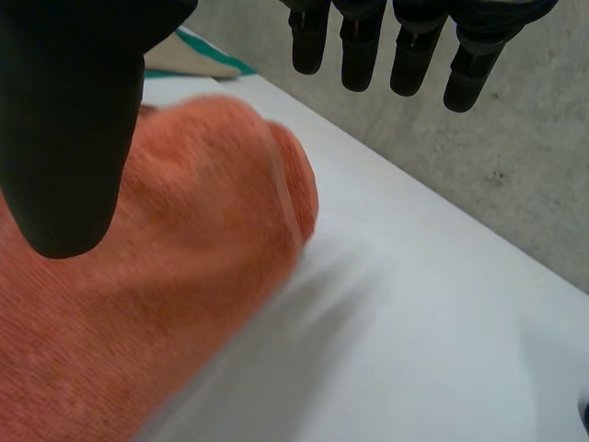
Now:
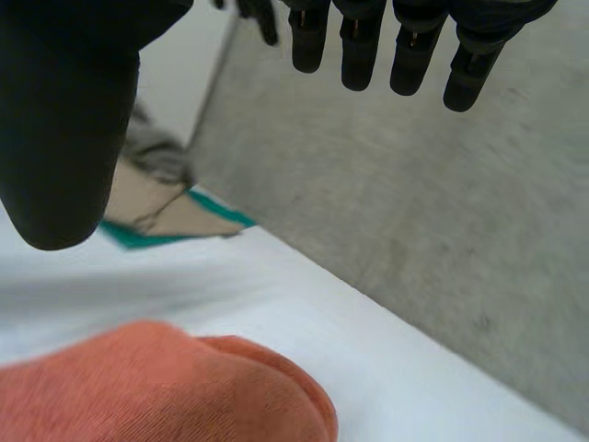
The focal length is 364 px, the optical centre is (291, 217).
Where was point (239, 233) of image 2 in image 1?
[237, 79]
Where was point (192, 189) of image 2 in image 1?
[184, 32]
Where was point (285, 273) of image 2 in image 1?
[286, 121]
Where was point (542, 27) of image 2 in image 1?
out of view
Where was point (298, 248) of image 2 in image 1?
[303, 100]
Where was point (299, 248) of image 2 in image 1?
[304, 100]
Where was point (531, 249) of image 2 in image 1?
[569, 91]
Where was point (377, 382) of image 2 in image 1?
[376, 224]
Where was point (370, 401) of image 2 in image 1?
[366, 238]
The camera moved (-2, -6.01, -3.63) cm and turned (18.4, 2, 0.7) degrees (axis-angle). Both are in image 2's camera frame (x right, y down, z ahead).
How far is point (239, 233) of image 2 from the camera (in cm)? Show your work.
Match in image 1: (237, 79)
Lens distortion: small
Without the rotation = (237, 79) rotated by (-18.4, -2, -0.7) degrees = (227, 202)
Disparity in y = 202 - 233 = -31 px
Pixels from centre = 202 - 217 = -15 px
Depth = (focal length * move down - pixels from centre * move ahead) / disparity = (364 * (-6.01) - (-15) * (-3.63)) / (-31) = (-2187.64 - 54.45) / (-31) = -2242.09 / (-31) = 72.3 cm
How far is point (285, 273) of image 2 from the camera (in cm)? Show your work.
Match in image 1: (286, 121)
Lens distortion: small
Without the rotation = (286, 121) rotated by (-18.4, -2, -0.7) degrees = (273, 240)
Disparity in y = 240 - 273 = -33 px
Pixels from centre = 240 - 217 = 23 px
Depth = (focal length * move down - pixels from centre * move ahead) / disparity = (364 * (-6.01) - 23 * (-3.63)) / (-33) = (-2187.64 - (-83.49)) / (-33) = -2104.15 / (-33) = 63.8 cm
